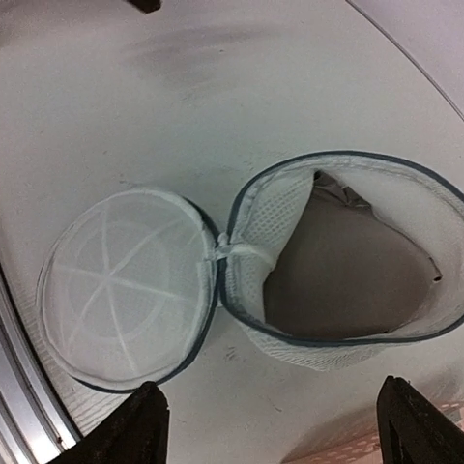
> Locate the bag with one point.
(453, 233)
